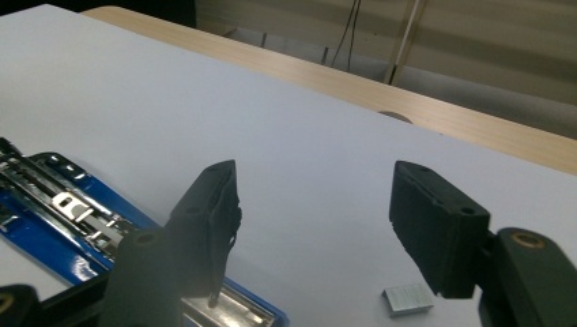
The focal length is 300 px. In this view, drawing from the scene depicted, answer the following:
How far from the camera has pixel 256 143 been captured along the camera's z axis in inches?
10.10

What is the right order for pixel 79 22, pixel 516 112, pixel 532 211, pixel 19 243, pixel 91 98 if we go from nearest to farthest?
1. pixel 19 243
2. pixel 532 211
3. pixel 91 98
4. pixel 79 22
5. pixel 516 112

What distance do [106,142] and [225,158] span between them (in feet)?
0.335

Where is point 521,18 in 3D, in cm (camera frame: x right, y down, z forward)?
(85.5, -52.9, 107.4)

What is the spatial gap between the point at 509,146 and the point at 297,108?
0.225m

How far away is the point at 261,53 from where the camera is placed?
1.402 feet

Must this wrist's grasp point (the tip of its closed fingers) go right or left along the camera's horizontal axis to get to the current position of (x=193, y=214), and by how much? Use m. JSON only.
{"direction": "left", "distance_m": 0.031}

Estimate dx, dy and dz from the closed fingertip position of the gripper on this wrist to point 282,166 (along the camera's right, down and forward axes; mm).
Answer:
(-13, -3, 127)

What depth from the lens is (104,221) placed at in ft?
0.517

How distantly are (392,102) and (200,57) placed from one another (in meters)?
0.240

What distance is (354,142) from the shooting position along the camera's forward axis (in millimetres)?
265

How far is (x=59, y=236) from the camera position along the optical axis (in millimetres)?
166

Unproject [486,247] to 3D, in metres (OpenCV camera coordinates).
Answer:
(0.047, 0.020, 0.069)

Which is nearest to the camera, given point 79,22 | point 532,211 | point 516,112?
point 532,211

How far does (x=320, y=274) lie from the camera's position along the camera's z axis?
177 mm

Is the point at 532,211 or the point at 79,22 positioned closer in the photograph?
the point at 532,211

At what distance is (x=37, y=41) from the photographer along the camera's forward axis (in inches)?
14.59

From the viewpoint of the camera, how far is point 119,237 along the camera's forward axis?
150mm

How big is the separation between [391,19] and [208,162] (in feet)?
4.164

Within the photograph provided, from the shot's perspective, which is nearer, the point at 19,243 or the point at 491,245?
the point at 491,245

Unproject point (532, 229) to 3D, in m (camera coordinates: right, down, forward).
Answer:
(0.174, 0.047, 0.209)

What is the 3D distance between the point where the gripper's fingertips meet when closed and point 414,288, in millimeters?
105

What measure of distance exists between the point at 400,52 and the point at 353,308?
1.344 metres

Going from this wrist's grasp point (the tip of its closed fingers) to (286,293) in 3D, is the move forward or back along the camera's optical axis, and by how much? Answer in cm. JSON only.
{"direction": "forward", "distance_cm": 5.5}

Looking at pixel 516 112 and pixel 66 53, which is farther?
pixel 516 112

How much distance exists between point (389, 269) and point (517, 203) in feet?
0.415

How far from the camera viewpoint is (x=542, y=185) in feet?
0.787
